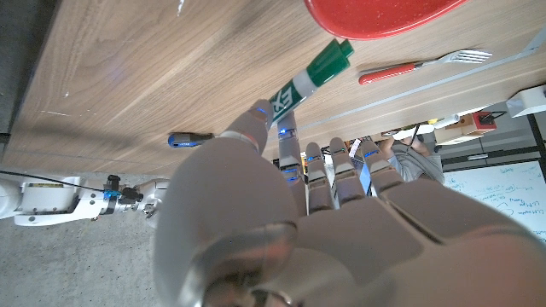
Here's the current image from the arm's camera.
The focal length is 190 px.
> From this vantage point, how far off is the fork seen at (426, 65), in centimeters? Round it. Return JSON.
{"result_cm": 32}
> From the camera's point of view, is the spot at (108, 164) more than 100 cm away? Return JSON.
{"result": false}
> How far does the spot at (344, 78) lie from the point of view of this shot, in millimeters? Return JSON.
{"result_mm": 335}
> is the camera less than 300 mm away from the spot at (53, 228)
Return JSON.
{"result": false}
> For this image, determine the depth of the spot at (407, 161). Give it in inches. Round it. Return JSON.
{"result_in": 59}
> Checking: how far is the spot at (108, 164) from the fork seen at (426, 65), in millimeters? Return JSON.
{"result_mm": 959}
